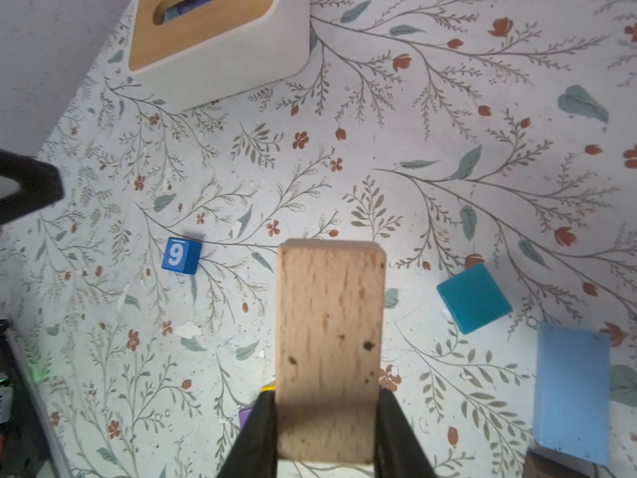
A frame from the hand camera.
Camera-wise, the light blue bar at pixel (571, 391) or the tan wood block at pixel (330, 343), which is closer? Return JSON.
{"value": "tan wood block"}

Checking: how far is the teal cube at pixel (473, 296) from the light blue bar at pixel (571, 391) in inches? Return JSON.
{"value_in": 2.6}

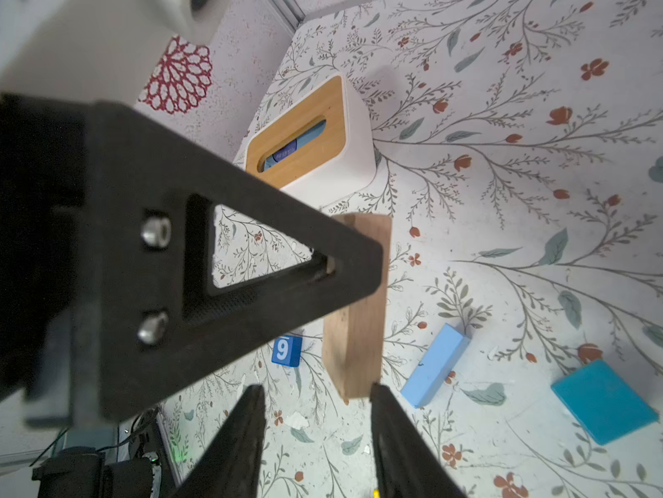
Camera-wise, the white box at pixel (352, 142) or the tan block at pixel (352, 349), which is closer? Return JSON.
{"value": "tan block"}

Checking: how far is the white box at pixel (352, 142) from the tan block at pixel (352, 349) in inches? Return JSON.
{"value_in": 9.2}

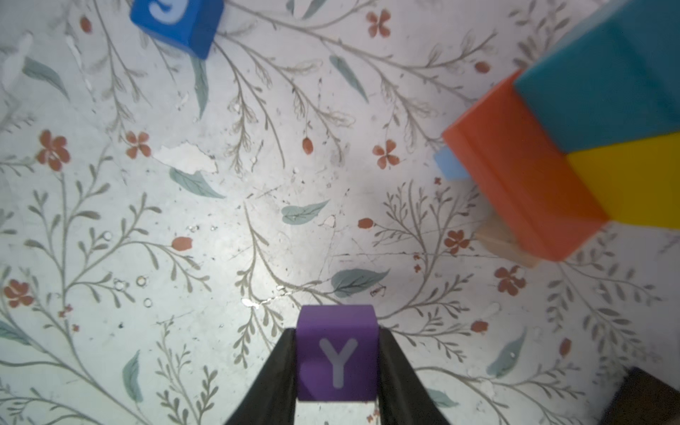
Camera-wise, the teal block at pixel (606, 92) or the orange bar at pixel (516, 172), which is closer? Return JSON.
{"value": "teal block"}

Checking: how far is the spot at pixel (60, 46) from the teal block at pixel (606, 92) in inches? Return JSON.
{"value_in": 9.0}

